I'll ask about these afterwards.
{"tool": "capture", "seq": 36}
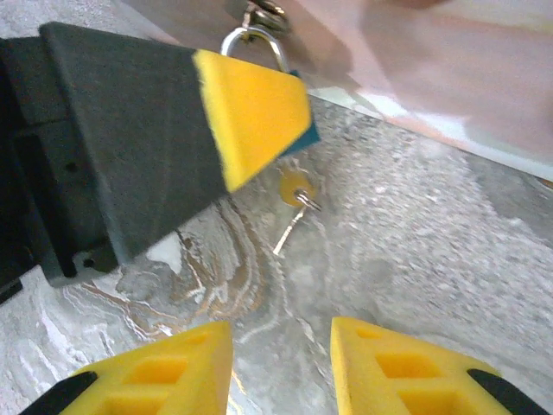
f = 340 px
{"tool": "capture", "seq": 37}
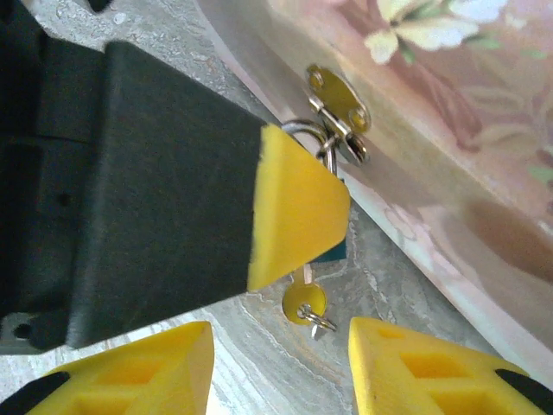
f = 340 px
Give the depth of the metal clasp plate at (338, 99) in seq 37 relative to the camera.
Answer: 0.091 metres
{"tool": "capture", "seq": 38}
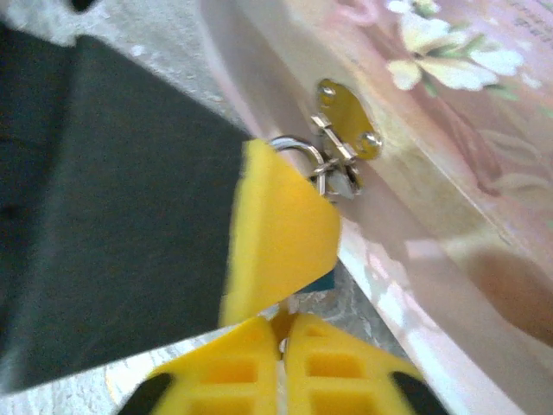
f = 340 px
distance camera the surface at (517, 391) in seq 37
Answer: 0.057 metres
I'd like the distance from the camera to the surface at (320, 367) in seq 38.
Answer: 0.072 metres
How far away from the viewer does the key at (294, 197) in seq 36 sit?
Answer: 0.146 metres
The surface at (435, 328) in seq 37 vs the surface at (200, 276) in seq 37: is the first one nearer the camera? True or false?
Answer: false
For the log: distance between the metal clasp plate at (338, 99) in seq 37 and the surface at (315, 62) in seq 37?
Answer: 0.011 metres
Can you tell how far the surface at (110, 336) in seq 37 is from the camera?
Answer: 0.063 metres
